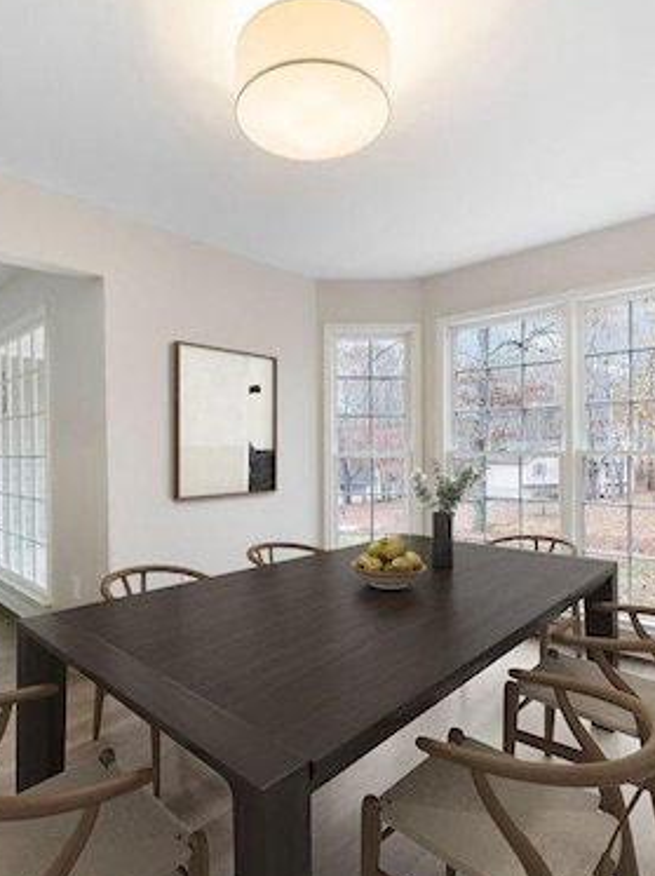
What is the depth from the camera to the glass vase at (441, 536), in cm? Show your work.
Edge pixels: (442, 510), (441, 570)
True span parallel to the image plane ≈ 25.2 cm
Apparent span = √((442 - 441)² + (570 - 510)²) = 60 px
Focal length ≈ 550 px
Depth = focal length × true span / apparent span = 550 × 25.2 / 60 = 231.0 cm
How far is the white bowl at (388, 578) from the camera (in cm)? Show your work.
Edge pixels: (354, 571), (422, 574)
True span parallel to the image plane ≈ 23.3 cm
Apparent span = √((422 - 354)² + (574 - 571)²) = 68 px
Depth = focal length × true span / apparent span = 550 × 23.3 / 68 = 188.5 cm
